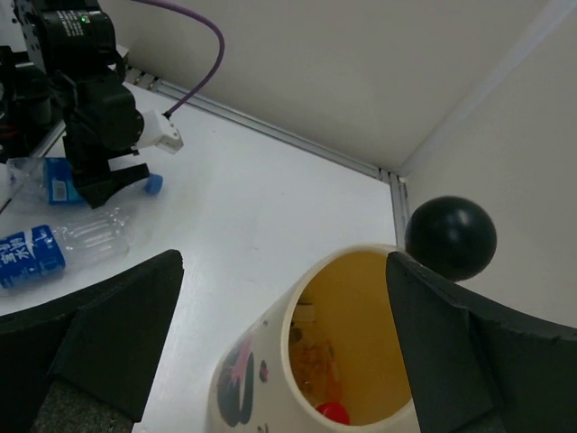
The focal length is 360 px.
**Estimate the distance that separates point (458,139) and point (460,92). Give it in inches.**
4.1 inches

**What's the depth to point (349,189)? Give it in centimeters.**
84.2 centimeters

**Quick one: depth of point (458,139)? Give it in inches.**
32.0 inches

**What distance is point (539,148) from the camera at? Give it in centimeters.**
59.7 centimeters

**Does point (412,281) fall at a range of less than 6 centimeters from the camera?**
no

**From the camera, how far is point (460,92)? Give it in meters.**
0.801 meters

